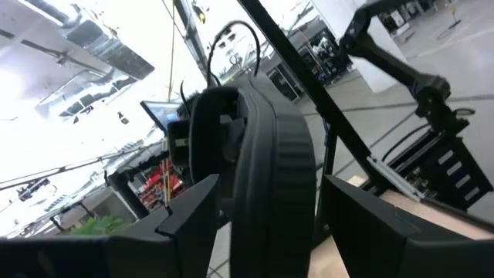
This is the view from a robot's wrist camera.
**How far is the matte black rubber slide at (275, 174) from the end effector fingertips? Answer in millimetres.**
~19 mm.

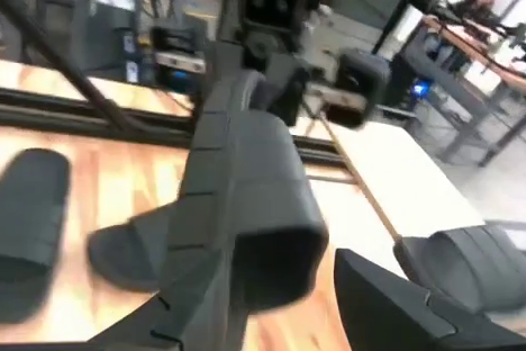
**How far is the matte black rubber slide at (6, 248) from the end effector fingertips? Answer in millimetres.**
~360 mm.

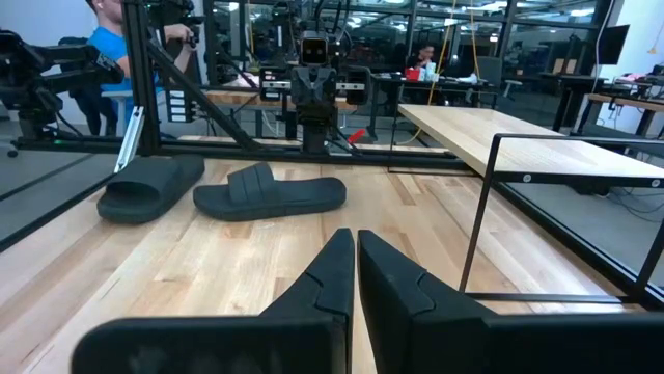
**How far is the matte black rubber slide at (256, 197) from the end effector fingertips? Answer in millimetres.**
~399 mm.

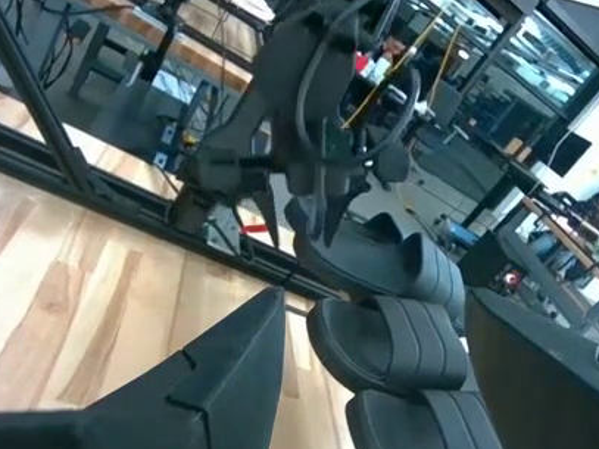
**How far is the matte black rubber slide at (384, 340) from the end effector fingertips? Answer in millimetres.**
~316 mm.

